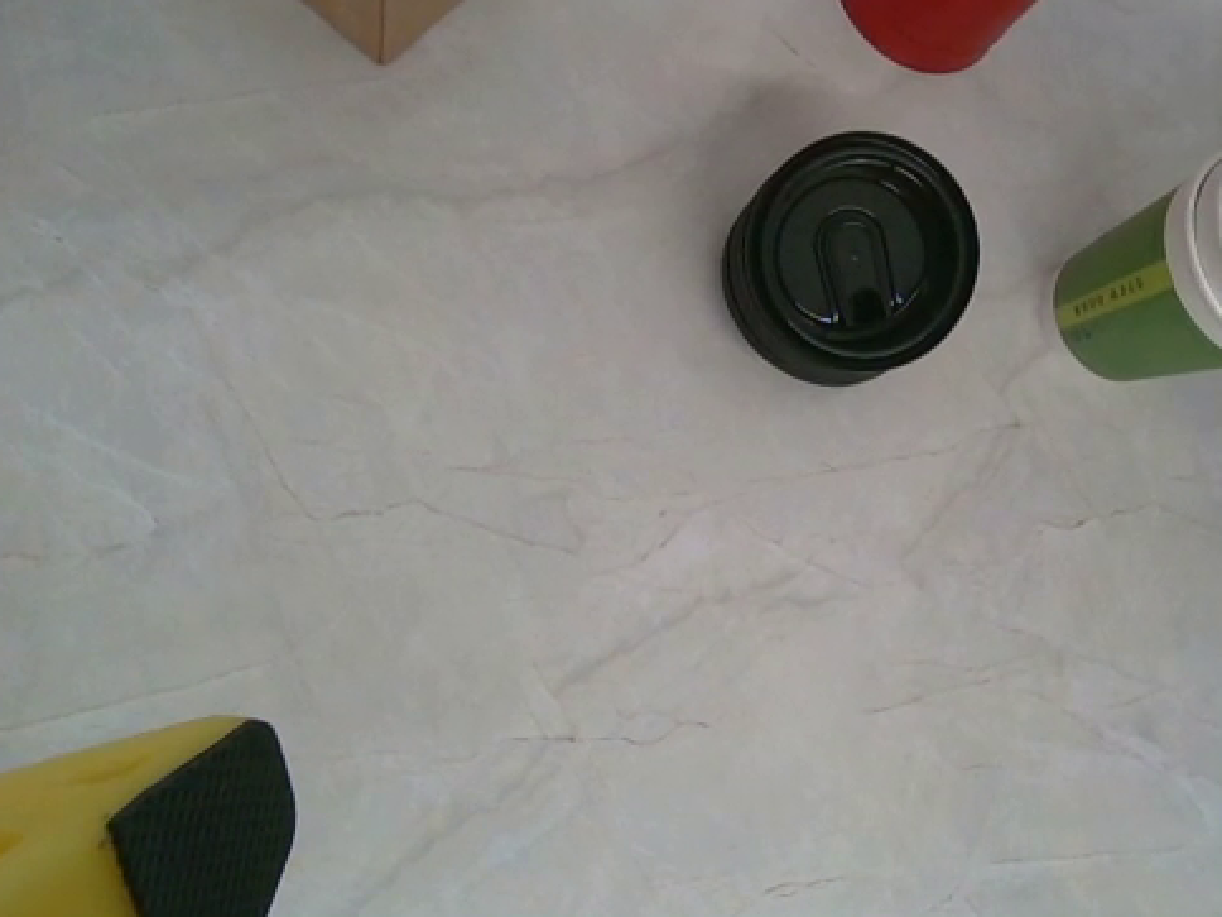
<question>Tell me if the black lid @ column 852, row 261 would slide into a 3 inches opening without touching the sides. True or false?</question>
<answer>False.</answer>
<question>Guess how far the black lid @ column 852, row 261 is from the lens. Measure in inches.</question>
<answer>15.2 inches.</answer>
